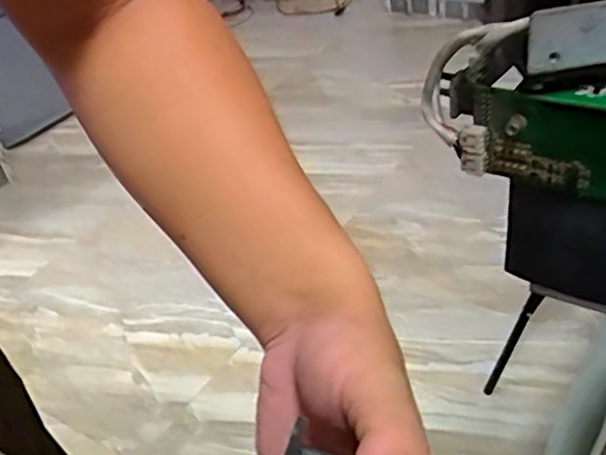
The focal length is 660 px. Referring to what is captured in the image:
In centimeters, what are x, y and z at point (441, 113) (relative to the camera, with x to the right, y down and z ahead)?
(6.0, -5.0, 28.7)

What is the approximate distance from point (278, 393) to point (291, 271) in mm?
54

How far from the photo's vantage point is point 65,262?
1651 millimetres

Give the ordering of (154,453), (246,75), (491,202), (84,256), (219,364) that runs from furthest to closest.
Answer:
(84,256)
(491,202)
(219,364)
(154,453)
(246,75)

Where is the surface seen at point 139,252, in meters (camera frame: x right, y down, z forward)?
(-0.407, 0.063, 1.662)

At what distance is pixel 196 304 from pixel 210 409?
297 mm

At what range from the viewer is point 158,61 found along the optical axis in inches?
13.38

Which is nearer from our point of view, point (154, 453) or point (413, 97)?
point (154, 453)

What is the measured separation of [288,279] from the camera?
0.295m

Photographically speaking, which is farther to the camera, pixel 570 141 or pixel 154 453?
pixel 154 453

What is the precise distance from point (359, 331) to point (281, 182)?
3.85 inches

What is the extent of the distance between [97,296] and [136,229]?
243 mm

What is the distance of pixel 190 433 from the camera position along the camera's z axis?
1.186 metres

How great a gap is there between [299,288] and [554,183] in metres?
0.117

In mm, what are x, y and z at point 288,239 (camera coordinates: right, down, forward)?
(-7, 6, 309)

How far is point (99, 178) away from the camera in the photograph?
1.945m

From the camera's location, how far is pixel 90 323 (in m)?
1.446

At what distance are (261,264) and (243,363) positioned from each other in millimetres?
1027

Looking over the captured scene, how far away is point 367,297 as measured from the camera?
0.284 metres

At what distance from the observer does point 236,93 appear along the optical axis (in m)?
0.343

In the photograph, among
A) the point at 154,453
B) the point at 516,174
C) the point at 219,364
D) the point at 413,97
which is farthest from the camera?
the point at 413,97

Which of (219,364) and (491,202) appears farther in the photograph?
(491,202)

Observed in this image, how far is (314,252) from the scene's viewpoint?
30.3cm
